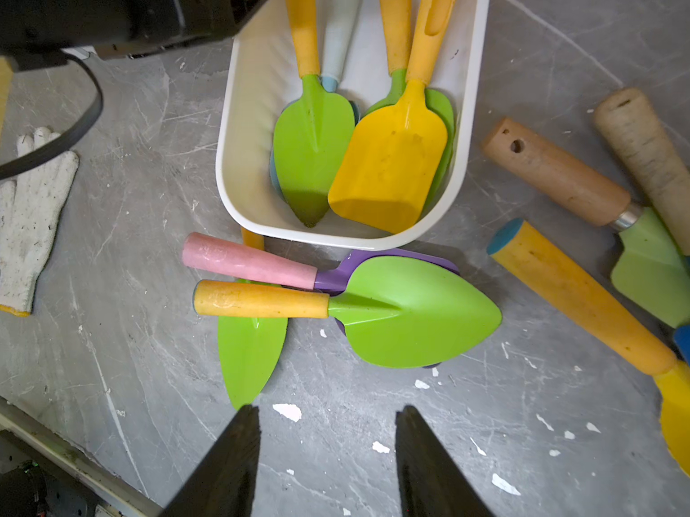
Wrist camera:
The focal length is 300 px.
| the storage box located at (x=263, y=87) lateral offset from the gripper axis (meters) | left by 0.04 |
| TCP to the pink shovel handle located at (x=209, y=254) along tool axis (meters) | 0.14 |
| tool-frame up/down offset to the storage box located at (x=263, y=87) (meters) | up by 0.09 |
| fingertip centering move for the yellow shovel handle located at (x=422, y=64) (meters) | right by 0.07; up by 0.10 |
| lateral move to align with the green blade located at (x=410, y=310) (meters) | right by 0.06 |
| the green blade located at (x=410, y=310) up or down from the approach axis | down |
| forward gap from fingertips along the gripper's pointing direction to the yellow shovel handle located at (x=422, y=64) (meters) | 0.18 |
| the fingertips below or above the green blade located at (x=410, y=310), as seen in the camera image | below |
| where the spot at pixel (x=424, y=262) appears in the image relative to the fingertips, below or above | above |
